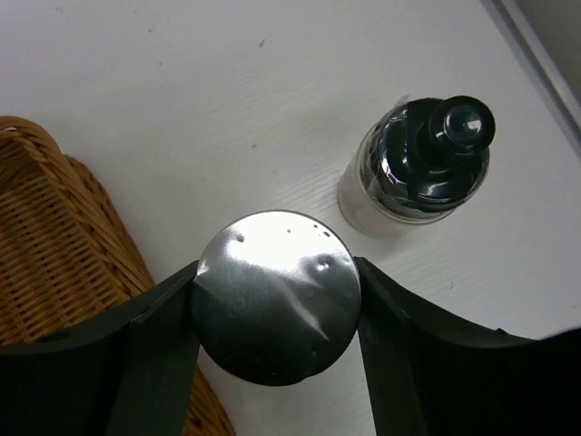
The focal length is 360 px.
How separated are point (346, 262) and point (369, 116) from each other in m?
0.201

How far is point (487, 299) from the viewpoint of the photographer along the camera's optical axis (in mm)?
265

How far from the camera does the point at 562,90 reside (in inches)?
11.58

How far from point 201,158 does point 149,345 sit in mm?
213

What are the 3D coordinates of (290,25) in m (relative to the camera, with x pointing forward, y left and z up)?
(0.299, 0.001, 0.165)

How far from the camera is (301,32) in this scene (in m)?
0.298

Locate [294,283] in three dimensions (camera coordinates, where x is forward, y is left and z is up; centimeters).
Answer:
(11.4, -0.1, -2.0)

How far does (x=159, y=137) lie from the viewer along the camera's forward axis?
0.936ft

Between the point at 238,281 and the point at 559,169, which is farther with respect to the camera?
the point at 559,169

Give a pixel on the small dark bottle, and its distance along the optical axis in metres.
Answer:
(422, 163), 0.155 metres

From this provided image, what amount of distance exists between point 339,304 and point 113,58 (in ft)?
0.967

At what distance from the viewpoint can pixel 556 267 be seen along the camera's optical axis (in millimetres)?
268

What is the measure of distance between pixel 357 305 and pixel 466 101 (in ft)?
0.295

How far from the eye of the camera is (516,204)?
0.903ft

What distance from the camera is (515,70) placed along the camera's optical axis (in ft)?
0.961

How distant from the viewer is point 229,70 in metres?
0.293

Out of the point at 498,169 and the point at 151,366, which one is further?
the point at 498,169

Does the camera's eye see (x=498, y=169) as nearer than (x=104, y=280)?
No
